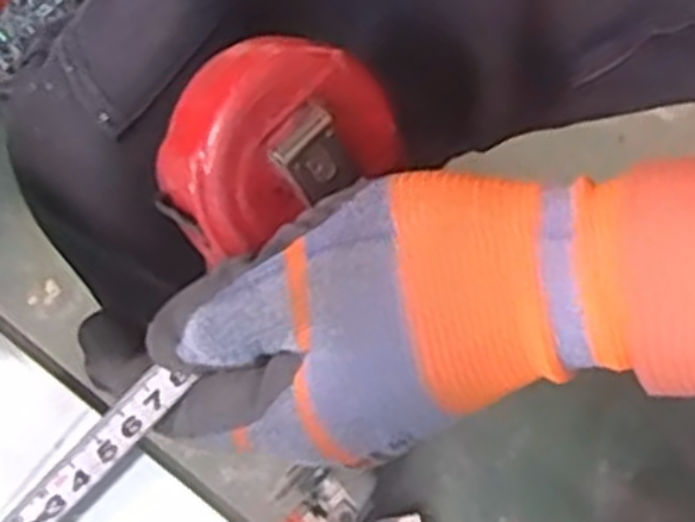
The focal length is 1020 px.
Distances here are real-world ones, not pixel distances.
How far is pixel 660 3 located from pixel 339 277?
8.13 inches

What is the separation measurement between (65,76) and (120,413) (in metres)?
0.165

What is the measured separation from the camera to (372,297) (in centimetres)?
25.6

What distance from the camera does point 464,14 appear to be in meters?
0.375

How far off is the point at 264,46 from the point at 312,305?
0.073 metres

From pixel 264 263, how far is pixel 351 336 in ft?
0.098

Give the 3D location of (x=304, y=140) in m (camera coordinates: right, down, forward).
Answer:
(-0.012, -0.032, 0.270)

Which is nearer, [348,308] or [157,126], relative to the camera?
[348,308]

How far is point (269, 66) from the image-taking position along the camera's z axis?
10.59 inches

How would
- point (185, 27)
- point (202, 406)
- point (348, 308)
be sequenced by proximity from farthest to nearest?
point (185, 27) > point (202, 406) > point (348, 308)

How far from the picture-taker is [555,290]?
0.255m

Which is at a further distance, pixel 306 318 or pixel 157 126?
pixel 157 126

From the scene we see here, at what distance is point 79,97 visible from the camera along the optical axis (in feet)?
1.302

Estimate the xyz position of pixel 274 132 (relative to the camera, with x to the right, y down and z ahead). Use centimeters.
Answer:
(-1.9, -3.4, 26.9)

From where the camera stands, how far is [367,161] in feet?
0.952

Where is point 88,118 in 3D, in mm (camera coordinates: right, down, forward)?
(-100, -55, 393)

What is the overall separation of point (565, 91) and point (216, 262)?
204mm

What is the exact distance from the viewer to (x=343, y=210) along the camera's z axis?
263 millimetres

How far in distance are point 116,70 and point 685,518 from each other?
2.343 feet

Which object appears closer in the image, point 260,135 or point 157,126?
point 260,135

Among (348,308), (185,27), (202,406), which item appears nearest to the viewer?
(348,308)

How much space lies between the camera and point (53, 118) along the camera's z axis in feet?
1.320

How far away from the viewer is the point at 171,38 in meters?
0.379
